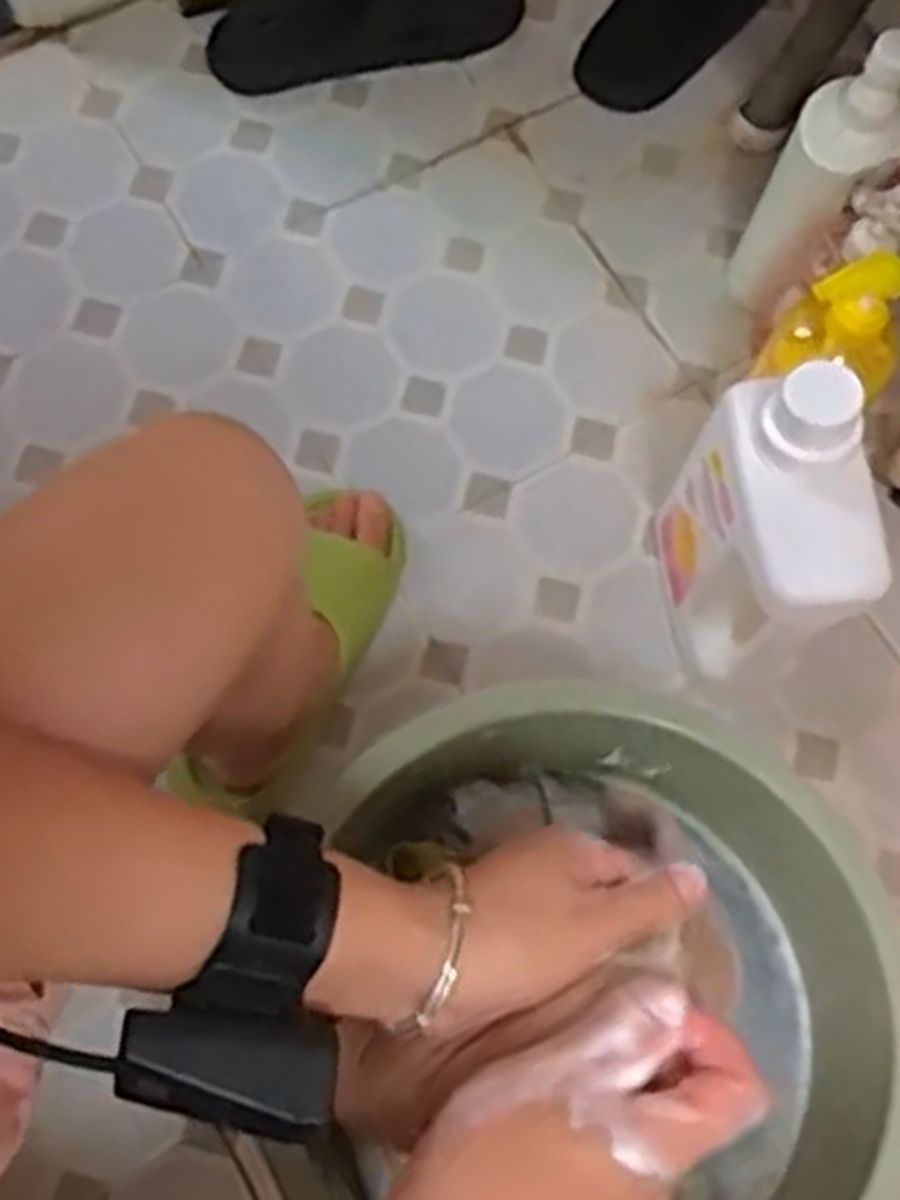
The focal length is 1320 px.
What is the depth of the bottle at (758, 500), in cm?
86.1
